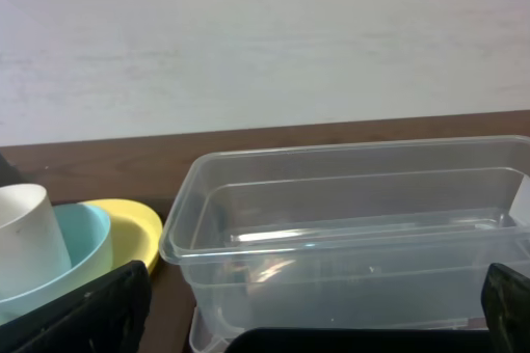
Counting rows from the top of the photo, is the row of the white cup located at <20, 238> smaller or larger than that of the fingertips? smaller
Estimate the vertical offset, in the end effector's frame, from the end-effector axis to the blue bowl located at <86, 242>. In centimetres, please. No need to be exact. down: 13 centimetres
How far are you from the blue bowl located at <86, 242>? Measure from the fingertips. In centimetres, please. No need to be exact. around 33 centimetres
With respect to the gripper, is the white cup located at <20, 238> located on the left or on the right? left
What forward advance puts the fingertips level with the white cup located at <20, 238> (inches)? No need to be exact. around 5 inches
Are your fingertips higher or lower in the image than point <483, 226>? lower
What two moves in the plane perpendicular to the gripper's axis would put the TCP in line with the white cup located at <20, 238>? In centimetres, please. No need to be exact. left: 22 centimetres, then down: 8 centimetres
